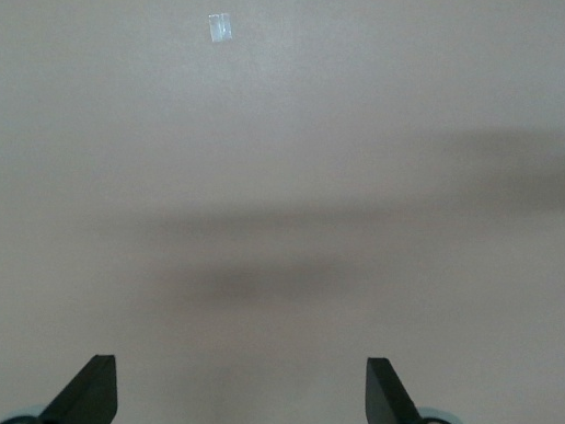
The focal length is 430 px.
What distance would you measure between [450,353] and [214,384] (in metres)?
0.344

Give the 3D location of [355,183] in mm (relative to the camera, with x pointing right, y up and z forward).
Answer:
(93, 37, 549)

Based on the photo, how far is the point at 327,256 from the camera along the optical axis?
22.52 inches

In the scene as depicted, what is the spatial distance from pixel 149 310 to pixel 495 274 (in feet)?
1.570

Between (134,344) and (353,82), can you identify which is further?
(134,344)

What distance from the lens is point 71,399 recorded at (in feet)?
0.389

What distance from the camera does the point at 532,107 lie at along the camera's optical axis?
1.764 feet

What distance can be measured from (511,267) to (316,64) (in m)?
0.383

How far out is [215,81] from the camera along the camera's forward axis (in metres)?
0.508

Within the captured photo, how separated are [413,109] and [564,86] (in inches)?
7.52

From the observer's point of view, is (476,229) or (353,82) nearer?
(353,82)

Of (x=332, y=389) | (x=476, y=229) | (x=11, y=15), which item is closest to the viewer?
(x=11, y=15)

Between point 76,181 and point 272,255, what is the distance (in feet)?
0.883

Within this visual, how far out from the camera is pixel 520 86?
0.530m

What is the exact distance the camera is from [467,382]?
633mm

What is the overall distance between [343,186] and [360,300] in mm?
163

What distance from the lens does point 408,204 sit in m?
0.560

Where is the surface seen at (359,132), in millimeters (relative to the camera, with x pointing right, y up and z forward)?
(96, 100, 533)

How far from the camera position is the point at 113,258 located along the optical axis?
0.556 m

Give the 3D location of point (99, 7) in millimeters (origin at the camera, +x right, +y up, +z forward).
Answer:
(-213, 238, 480)

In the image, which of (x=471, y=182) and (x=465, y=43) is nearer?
(x=465, y=43)

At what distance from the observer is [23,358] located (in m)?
0.585

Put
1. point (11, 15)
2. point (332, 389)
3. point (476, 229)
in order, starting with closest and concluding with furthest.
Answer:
point (11, 15) → point (476, 229) → point (332, 389)
